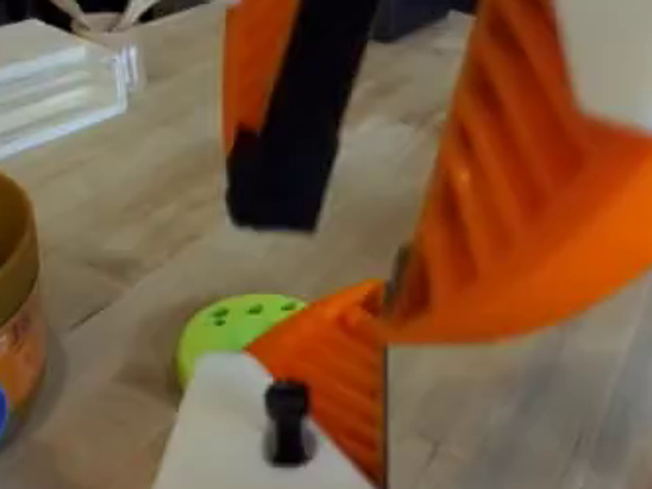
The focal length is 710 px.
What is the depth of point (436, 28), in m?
0.928
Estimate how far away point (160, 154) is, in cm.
57.9
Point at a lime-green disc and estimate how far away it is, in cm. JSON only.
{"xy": [222, 328], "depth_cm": 39.0}
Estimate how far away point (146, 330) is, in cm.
41.1
